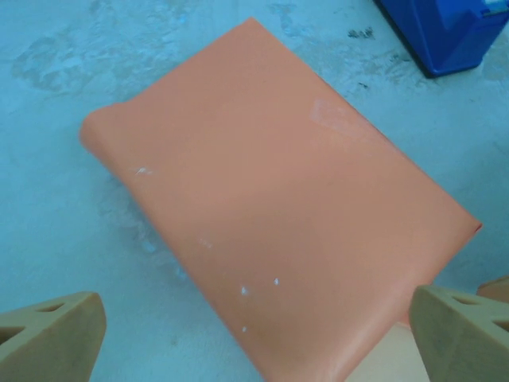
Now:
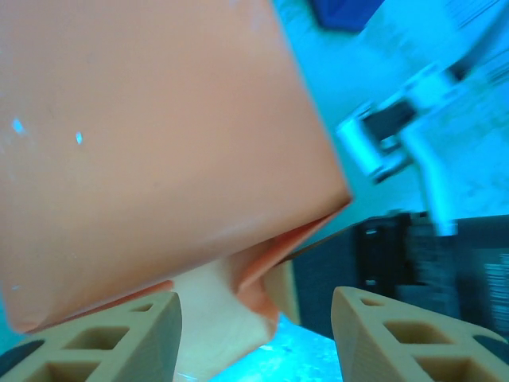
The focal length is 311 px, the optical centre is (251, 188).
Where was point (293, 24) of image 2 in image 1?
[401, 84]
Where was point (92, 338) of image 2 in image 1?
on the gripper
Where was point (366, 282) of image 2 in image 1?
moved
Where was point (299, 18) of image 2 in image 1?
[406, 76]
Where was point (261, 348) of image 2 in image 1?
out of view
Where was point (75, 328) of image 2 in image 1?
on the gripper
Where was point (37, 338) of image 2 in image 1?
on the gripper
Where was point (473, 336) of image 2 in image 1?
on the gripper
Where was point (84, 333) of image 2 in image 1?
on the gripper
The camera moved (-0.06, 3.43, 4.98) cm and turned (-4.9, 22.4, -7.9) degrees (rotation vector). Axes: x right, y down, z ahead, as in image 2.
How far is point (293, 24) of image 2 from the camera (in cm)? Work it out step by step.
Same point in image 1: (401, 84)
Lens distortion: small
With the camera's turn undone = (401, 84) rotated by (4.9, -22.4, 7.9) degrees = (285, 79)
Disparity in y = 79 − 24 = 55 px
Pixels from centre = 79 − 188 = -109 px
Depth = (focal length × move down − pixels from centre × move ahead) / disparity = (311 × 3.43 − (-109) × 4.98) / 55 = (1066.73 − (-542.82)) / 55 = 1609.55 / 55 = 29.3 cm
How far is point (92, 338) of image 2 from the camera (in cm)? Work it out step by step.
Same point in image 1: it moves with the camera, so can't triangulate
Depth ≈ 7.2 cm
